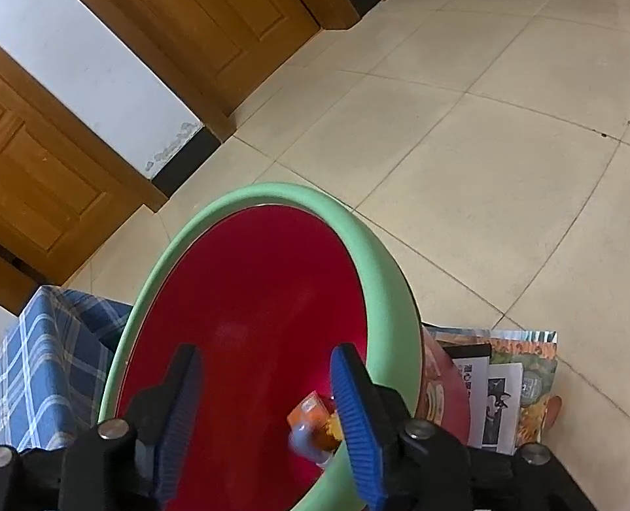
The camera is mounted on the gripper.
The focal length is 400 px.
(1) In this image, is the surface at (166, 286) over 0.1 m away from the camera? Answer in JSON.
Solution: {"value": true}
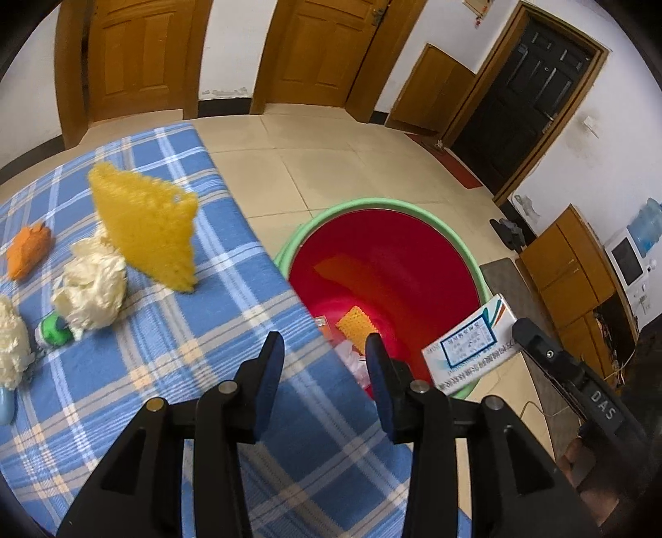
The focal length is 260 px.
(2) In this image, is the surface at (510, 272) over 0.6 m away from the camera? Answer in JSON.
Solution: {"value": true}
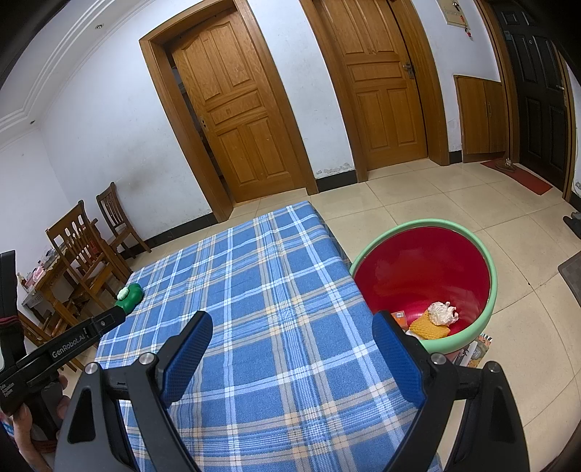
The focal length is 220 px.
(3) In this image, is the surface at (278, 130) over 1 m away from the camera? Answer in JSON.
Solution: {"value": true}
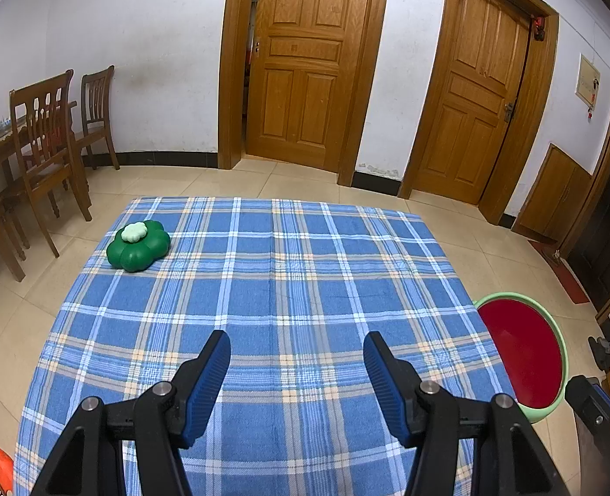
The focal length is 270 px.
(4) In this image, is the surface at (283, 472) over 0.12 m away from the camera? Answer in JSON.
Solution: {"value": true}
